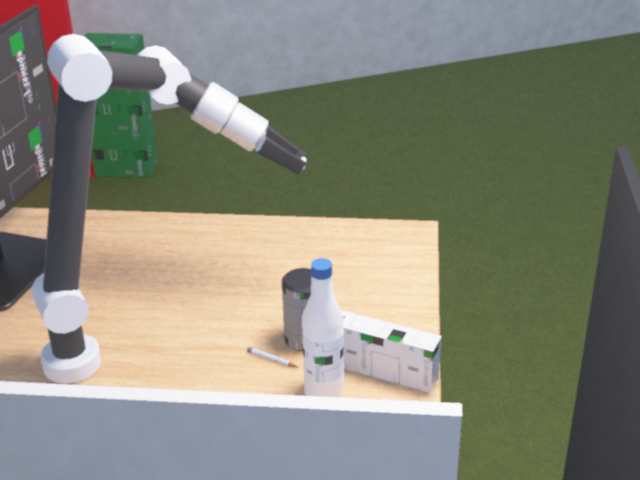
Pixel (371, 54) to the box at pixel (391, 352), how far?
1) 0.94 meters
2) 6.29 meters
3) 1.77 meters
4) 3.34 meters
4
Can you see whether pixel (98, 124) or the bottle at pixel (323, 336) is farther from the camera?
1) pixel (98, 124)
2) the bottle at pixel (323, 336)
1
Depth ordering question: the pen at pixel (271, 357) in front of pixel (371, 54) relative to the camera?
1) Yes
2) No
1
